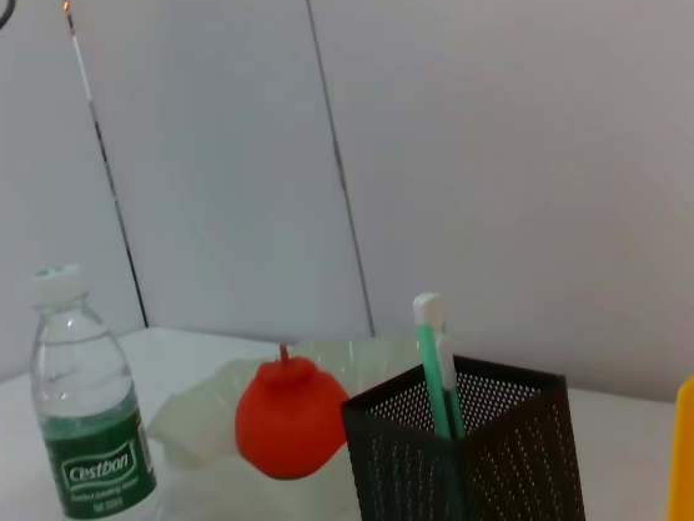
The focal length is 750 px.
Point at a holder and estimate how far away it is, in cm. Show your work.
Position in the image: (512, 470)
Edges: (347, 438), (573, 438)
Apparent span = 573 - 347 = 226 px
Physical span ≈ 9.7 cm
Distance from the camera = focal length * physical span / apparent span = 750 * 9.7 / 226 = 32.2 cm
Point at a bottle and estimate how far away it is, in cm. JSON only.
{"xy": [83, 384], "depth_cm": 45.9}
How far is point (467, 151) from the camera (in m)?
0.615
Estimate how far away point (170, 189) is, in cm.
92.7
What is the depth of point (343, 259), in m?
0.746
